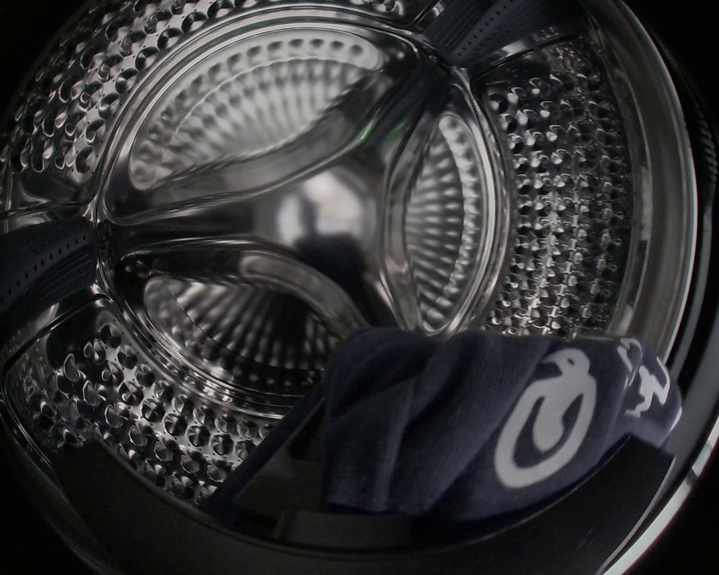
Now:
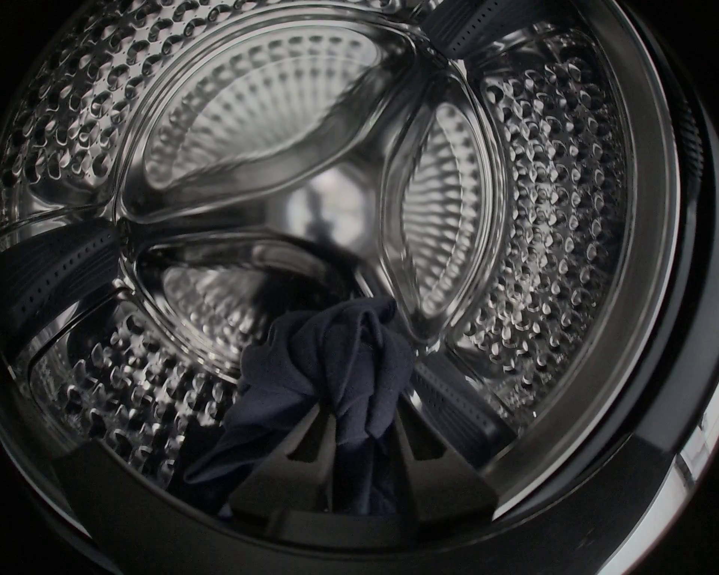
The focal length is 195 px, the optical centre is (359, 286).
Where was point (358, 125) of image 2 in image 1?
[355, 129]
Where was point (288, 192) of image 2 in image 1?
[279, 197]
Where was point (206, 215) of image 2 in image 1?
[192, 219]
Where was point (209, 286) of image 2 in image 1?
[192, 299]
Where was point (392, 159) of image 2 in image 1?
[393, 168]
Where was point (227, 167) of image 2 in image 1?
[215, 166]
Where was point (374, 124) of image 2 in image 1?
[373, 128]
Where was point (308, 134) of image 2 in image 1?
[301, 135]
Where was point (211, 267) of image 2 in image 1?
[195, 277]
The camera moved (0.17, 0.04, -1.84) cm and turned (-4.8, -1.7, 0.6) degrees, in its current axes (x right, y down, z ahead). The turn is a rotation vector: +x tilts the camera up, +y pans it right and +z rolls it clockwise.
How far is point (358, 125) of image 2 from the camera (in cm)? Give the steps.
Match in image 1: (355, 129)
Lens distortion: too large to triangulate
Depth by eye: about 14.2 cm
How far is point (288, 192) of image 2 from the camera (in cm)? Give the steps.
Match in image 1: (279, 197)
Lens distortion: too large to triangulate
Depth by eye: about 15.5 cm
